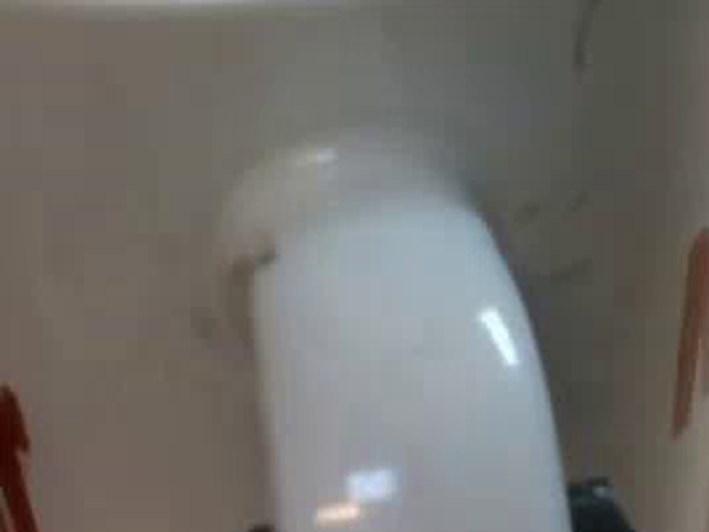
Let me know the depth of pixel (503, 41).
Relative to the camera, pixel (503, 41) sits at a depth of 11.0 cm.

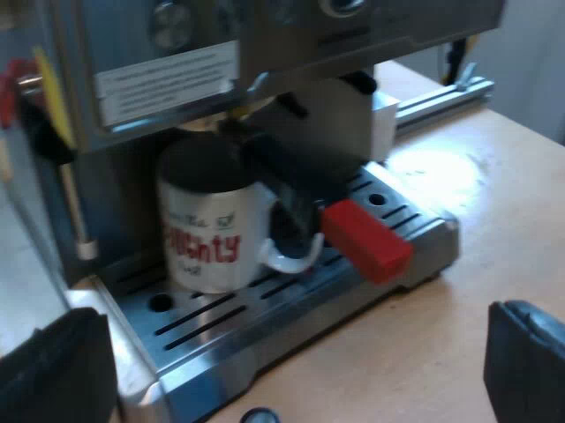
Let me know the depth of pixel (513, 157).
Relative to the camera, pixel (513, 157) sits at a depth of 68.2 cm.

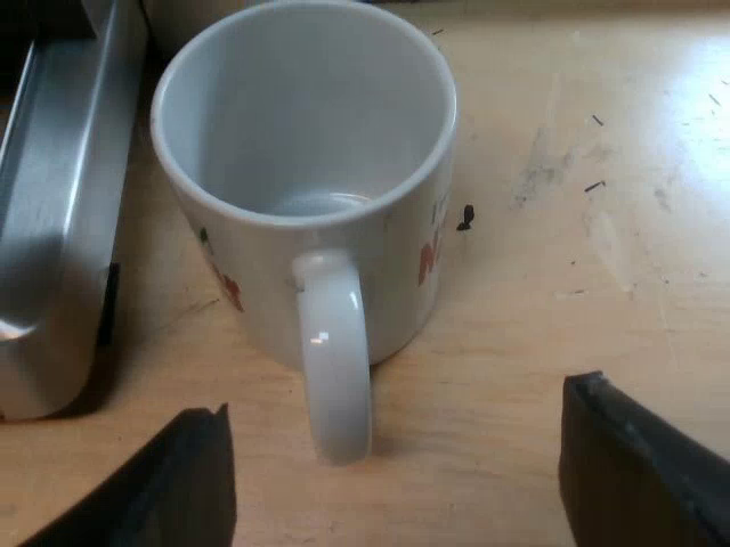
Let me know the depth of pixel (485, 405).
Relative to the camera, pixel (485, 405) sits at a depth of 24.4 cm.

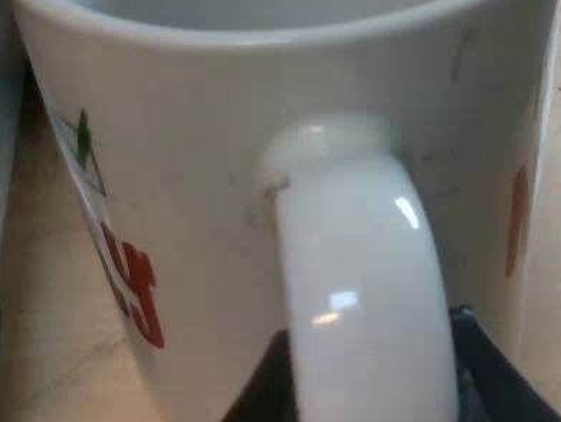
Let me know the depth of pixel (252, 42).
Relative to the camera, pixel (252, 42) sits at a depth of 10.3 cm.

